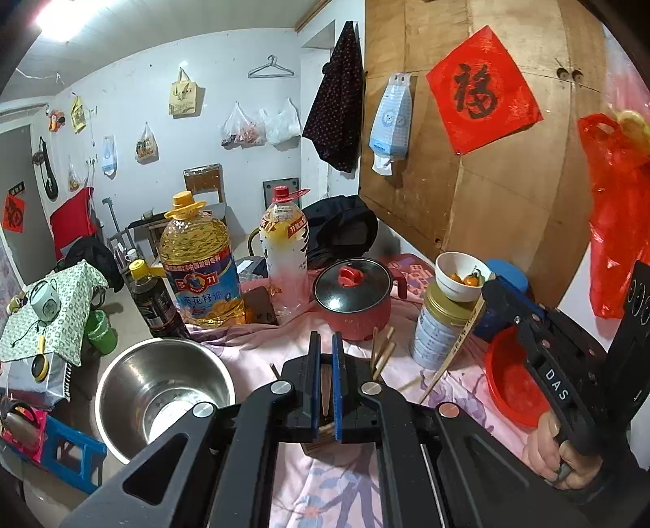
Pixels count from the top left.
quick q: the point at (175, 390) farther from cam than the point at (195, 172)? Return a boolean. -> false
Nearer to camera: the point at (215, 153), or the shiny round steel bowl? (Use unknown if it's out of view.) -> the shiny round steel bowl
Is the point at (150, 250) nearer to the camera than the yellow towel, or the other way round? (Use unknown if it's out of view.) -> unknown
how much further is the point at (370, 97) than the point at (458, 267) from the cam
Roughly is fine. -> 19 inches
